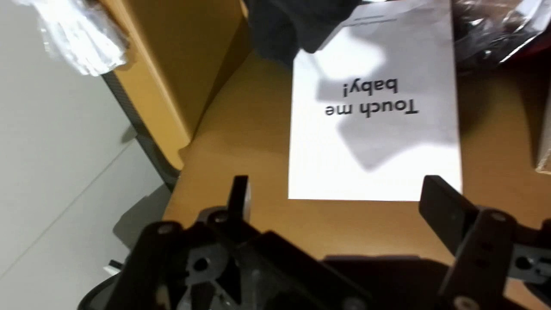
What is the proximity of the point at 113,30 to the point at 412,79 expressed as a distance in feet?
1.38

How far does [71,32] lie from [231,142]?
27.1cm

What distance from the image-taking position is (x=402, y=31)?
18.24 inches

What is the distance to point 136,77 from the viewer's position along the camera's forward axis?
1.684 feet

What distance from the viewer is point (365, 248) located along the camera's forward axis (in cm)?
42.9

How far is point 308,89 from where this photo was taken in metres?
0.49

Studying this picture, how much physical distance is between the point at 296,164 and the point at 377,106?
14.5 cm

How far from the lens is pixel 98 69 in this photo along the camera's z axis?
0.45 metres

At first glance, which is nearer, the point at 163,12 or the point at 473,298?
the point at 473,298

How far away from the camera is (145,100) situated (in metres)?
0.55

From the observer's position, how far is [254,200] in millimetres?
500

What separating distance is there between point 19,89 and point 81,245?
865 millimetres

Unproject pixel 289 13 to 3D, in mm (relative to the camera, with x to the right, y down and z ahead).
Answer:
(16, -180, 400)

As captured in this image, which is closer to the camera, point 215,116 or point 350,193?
point 350,193

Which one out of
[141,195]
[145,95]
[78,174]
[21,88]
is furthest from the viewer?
[141,195]

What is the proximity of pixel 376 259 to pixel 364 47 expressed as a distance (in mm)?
441

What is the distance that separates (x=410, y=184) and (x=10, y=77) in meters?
1.68

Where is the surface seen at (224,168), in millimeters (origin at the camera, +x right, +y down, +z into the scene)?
(-90, 22, 538)

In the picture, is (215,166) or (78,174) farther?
(78,174)

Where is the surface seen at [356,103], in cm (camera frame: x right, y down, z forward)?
(11.7, -7.7, 46.6)

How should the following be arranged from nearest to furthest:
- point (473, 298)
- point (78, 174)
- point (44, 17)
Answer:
point (473, 298) → point (44, 17) → point (78, 174)

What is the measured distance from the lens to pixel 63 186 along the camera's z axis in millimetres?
1635

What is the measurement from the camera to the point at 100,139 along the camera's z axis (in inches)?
70.70
